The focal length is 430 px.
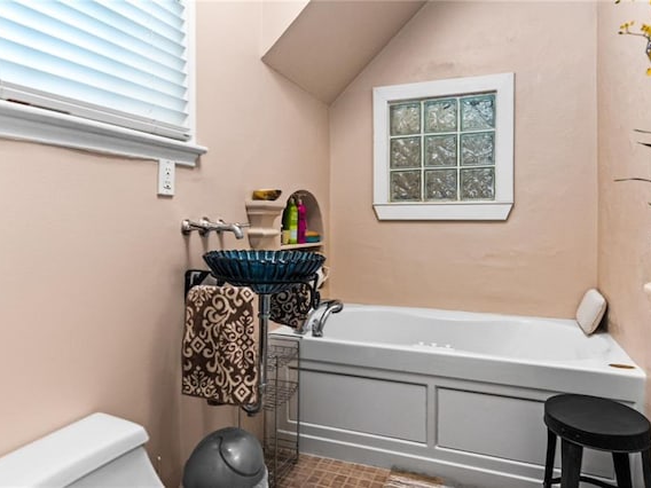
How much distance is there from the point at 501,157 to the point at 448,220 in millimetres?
510

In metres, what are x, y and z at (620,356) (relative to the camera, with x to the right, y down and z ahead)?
(1.33, 0.51, 1.92)

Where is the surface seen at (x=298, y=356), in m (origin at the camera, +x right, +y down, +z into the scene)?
(-0.14, 0.58, 2.24)

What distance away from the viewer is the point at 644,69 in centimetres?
172

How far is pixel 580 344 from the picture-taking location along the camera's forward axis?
90.4 inches

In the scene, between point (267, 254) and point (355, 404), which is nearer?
point (267, 254)

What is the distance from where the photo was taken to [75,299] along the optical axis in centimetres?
130

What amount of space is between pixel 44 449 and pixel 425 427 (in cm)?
153

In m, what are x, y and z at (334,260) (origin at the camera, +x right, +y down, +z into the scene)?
(0.07, 0.12, 3.20)

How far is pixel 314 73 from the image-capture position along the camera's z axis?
2.69 m

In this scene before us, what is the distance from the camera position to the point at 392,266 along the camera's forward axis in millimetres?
3019

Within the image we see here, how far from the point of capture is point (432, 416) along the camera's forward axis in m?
2.02

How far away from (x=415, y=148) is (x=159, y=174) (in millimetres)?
1863

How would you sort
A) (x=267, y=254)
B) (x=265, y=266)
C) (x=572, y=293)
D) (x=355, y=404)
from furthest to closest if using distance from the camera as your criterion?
(x=572, y=293) → (x=355, y=404) → (x=267, y=254) → (x=265, y=266)

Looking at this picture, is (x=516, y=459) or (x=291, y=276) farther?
(x=516, y=459)

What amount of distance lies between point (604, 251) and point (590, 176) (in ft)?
1.55

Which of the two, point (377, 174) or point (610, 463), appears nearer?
point (610, 463)

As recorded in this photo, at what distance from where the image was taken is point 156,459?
5.27 feet

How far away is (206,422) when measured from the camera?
6.19 ft

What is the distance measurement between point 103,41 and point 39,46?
0.74ft

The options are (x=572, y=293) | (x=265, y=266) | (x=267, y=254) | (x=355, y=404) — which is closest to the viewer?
(x=265, y=266)

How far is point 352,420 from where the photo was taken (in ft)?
7.10

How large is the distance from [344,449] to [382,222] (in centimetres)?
150
